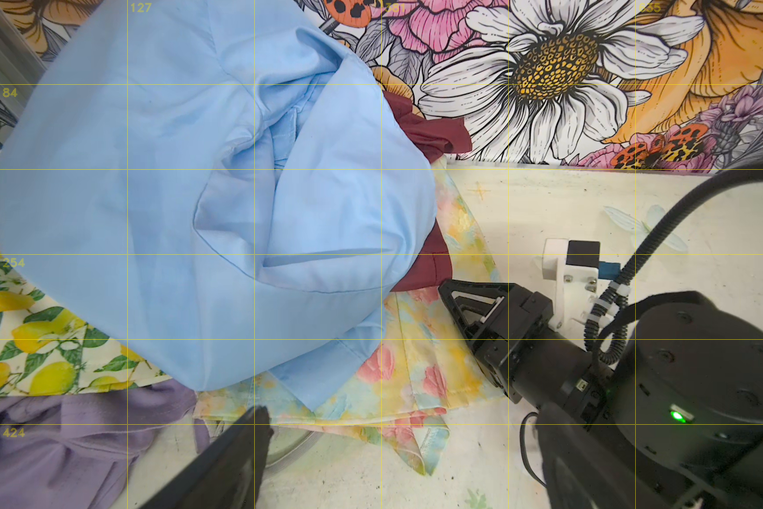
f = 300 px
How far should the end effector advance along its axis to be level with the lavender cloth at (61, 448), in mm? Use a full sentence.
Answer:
The fingertips would come level with the lavender cloth at (61, 448) after a forward move of 67 mm.
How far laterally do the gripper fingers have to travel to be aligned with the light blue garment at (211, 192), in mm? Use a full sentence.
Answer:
The left/right displacement of the light blue garment at (211, 192) relative to the tool tip is 116 mm left.
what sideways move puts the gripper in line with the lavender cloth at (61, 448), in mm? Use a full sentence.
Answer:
The off-center distance of the lavender cloth at (61, 448) from the gripper centerline is 234 mm left.
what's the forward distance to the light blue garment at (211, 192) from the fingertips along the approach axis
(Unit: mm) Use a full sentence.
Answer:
Looking down the gripper's axis, the fingertips are behind the light blue garment at (211, 192) by 119 mm.
